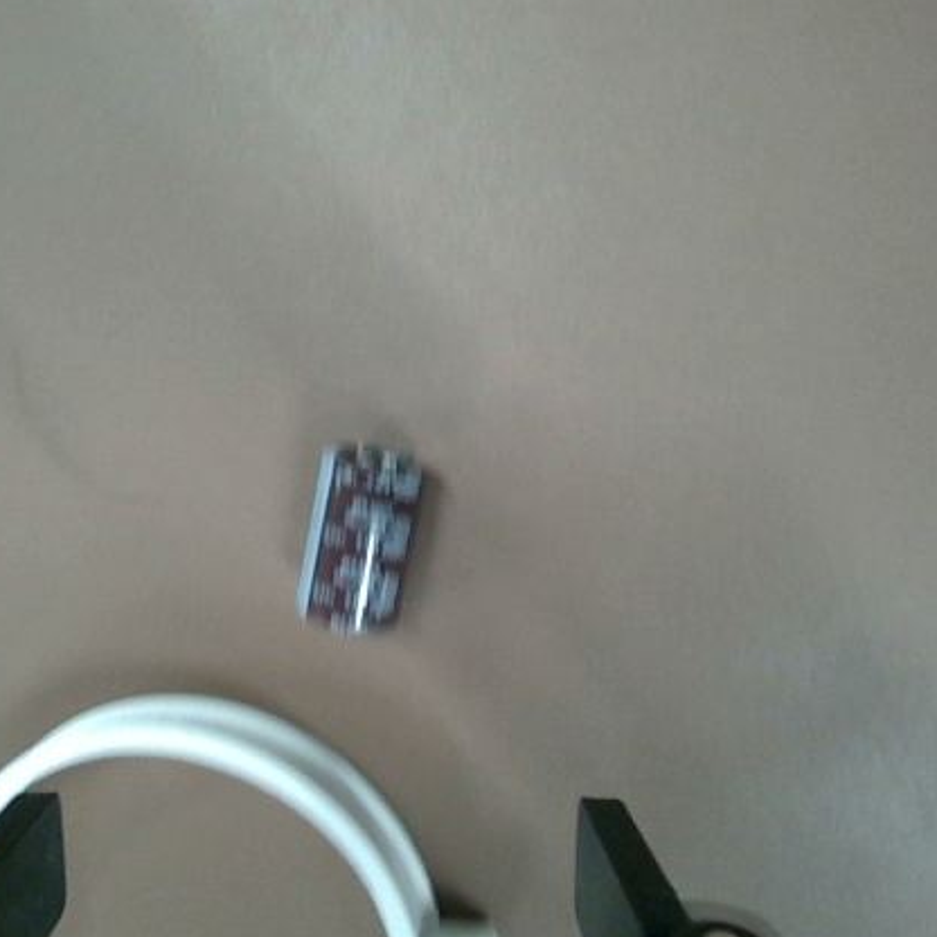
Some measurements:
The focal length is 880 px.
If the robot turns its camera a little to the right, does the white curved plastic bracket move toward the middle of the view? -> no
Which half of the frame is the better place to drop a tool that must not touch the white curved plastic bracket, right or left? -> right
